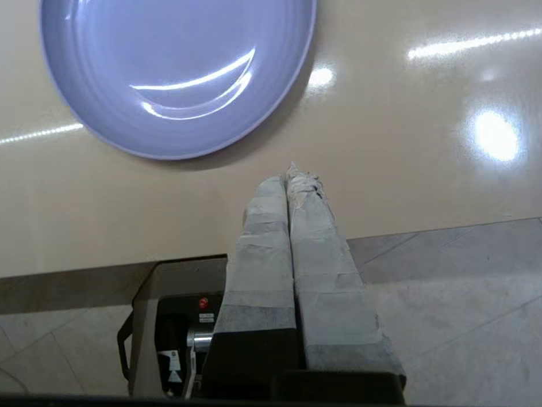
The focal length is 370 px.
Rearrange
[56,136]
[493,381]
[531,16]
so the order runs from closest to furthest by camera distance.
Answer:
[531,16] → [56,136] → [493,381]

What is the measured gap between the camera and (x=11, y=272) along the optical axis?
31.2 centimetres

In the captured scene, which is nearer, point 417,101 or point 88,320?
point 417,101

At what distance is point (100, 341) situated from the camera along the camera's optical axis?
1.279 m

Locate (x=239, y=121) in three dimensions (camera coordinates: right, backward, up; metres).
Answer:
(-0.023, -0.268, 0.060)

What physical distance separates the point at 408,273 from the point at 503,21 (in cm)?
97.1

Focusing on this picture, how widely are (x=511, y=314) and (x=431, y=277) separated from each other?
242 mm

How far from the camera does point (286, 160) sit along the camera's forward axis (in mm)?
276

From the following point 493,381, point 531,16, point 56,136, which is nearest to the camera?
point 531,16

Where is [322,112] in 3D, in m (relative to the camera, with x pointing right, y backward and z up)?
(0.037, -0.270, 0.066)

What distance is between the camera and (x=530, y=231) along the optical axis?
1065mm

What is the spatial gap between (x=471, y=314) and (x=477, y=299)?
0.154ft

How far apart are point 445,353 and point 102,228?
3.755 ft

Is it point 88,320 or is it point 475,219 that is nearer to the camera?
point 475,219

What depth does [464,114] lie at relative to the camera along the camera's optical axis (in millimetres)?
257

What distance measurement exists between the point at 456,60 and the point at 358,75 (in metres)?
0.065

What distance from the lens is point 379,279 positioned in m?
1.139

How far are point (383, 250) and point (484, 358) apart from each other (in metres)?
0.431

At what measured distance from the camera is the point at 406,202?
26.6 centimetres

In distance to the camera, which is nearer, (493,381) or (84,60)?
(84,60)

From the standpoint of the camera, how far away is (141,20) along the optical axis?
0.282 metres

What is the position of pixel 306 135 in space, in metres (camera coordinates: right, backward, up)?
(0.026, -0.272, 0.050)

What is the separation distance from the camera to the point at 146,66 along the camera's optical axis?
0.937ft
